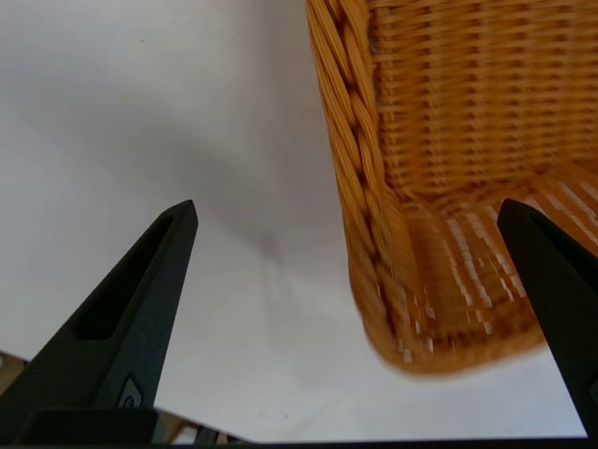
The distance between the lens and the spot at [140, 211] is 7.5 inches.
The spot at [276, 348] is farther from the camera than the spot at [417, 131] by 1.9 inches.
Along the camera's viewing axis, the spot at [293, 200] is 7.9 inches out.
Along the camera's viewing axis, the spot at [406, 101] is 7.1 inches out.
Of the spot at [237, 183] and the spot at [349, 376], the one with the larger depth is the spot at [349, 376].
